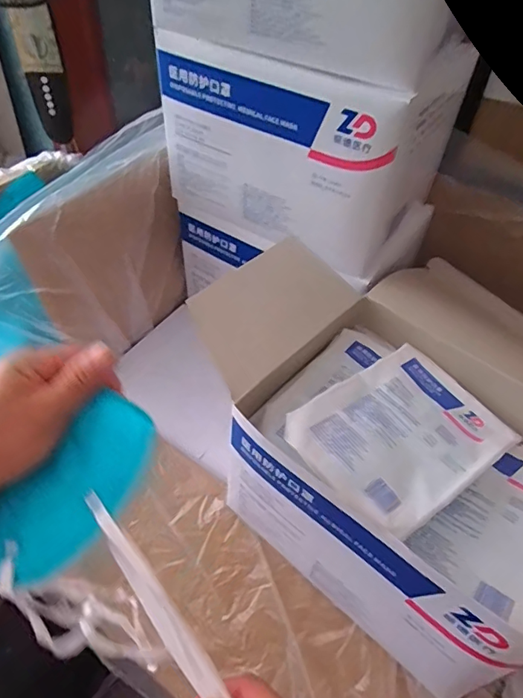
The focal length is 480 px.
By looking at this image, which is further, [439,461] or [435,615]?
[439,461]

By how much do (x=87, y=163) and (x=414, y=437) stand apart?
43.9cm

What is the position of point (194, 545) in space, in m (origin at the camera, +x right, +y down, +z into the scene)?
(-0.070, 0.206, 0.503)

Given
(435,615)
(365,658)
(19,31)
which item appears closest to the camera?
(435,615)

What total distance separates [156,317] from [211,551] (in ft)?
1.067

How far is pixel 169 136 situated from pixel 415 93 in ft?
0.900

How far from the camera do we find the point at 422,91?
0.387m

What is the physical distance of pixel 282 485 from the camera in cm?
37.8

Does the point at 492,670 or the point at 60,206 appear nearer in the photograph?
the point at 492,670

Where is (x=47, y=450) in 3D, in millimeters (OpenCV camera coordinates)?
(-121, 57, 271)

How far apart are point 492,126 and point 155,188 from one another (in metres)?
0.393

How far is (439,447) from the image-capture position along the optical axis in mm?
395

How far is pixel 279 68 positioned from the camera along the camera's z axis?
0.413 metres

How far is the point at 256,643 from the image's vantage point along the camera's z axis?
1.560ft

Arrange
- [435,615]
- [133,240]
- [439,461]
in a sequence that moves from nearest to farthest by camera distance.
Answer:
[435,615]
[439,461]
[133,240]

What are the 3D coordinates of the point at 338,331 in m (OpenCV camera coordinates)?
(0.077, -0.018, 0.480)

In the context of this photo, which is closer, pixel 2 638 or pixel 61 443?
pixel 61 443

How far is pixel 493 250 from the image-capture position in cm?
60.1

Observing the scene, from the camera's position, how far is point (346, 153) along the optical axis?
0.422 m

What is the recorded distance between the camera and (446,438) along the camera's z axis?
403 millimetres

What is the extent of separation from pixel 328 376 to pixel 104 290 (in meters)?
0.277

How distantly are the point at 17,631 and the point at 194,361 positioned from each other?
1.143 ft

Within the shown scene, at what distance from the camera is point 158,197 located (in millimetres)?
585
